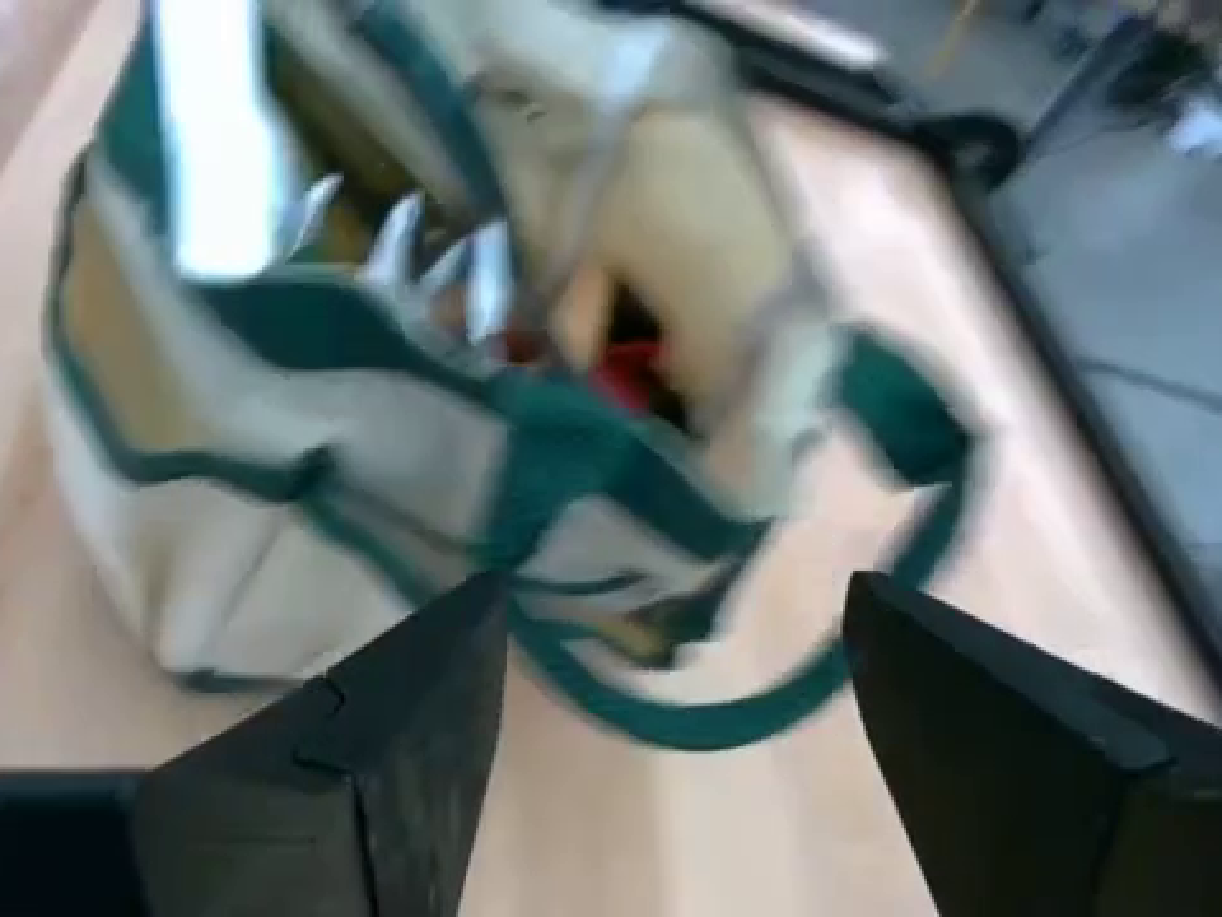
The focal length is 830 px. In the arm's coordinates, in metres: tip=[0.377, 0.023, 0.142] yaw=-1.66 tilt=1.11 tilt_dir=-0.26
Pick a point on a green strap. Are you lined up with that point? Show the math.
Green strap: pixel (889, 403)
Spot straight below the gripper: (446, 891)
Error right in the image ≈ 0.062 m
Error up in the image ≈ 0.071 m
Image right, in the arm's axes = (cos(yaw), sin(yaw)) = (cos(-1.66), sin(-1.66)) = (-0.089, -0.996)
Image up, in the arm's axes = (-sin(yaw), cos(yaw)) = (0.996, -0.089)
Move = error right × image right + error up × image up = 0.062 × (-0.089, -0.996) + 0.071 × (0.996, -0.089) = (0.065, -0.068) m
Target = tip + move = (0.377, 0.023) + (0.065, -0.068) = (0.442, -0.045) m
Distance to move = √(0.065² + (-0.068)²) = 0.094 m
Lined up (within 0.02 m)? 0.094 ≥ 0.02, so no
